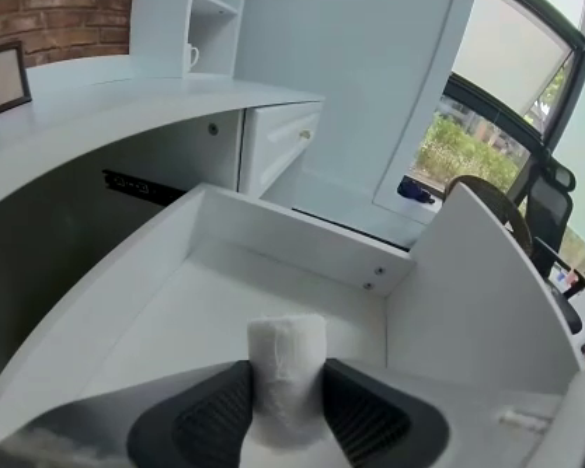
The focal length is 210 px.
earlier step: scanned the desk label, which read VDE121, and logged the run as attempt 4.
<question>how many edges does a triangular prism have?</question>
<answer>a triangular prism has nine edges.</answer>
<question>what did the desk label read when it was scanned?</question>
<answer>the desk label read VDE121.</answer>
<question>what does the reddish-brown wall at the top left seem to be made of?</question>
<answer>it seems to be made of brick.</answer>
<question>Which object, the small white roll at (288, 359) or the point at (368, 230), has more distance to the camera?</question>
<answer>the point at (368, 230)</answer>
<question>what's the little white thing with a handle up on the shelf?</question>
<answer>it looks like a mug.</answer>
<question>What depth does the camera see the open desk drawer at (310, 238) at? Use metres.</question>
<answer>0.250 m</answer>
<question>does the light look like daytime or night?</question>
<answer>it looks like daytime, with daylight outside the window.</answer>
